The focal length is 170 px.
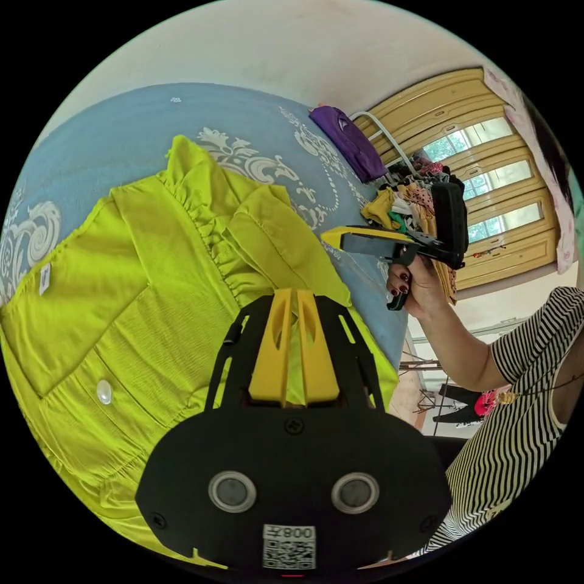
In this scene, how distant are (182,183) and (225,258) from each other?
0.100 metres

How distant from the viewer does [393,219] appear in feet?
1.443

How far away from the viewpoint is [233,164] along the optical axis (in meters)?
0.213

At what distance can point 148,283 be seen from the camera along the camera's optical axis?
0.124m

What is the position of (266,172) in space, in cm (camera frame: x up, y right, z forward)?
(22.2, -5.3, 25.6)

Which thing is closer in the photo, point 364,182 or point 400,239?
point 400,239

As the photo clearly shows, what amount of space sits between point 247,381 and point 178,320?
0.383ft

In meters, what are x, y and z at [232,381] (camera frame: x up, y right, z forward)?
(-0.036, -0.027, 0.064)

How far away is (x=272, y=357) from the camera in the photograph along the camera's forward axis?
75 millimetres

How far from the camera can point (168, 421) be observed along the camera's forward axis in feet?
0.345

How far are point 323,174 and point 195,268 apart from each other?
0.414 meters

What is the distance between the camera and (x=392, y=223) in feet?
1.442

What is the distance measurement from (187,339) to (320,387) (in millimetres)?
136

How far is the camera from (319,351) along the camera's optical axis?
7.8 cm

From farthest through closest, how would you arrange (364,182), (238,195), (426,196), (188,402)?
(364,182)
(426,196)
(238,195)
(188,402)

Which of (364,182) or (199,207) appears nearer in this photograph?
(199,207)

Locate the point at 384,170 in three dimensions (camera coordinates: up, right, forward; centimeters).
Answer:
(64.6, 45.2, 65.9)

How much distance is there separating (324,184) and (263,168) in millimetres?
186

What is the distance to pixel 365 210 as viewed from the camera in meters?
0.440

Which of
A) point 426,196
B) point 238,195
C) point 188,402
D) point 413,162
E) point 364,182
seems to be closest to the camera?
point 188,402

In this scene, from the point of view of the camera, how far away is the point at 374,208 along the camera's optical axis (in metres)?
0.430

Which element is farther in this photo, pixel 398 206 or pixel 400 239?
pixel 398 206

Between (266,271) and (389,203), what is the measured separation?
0.562m
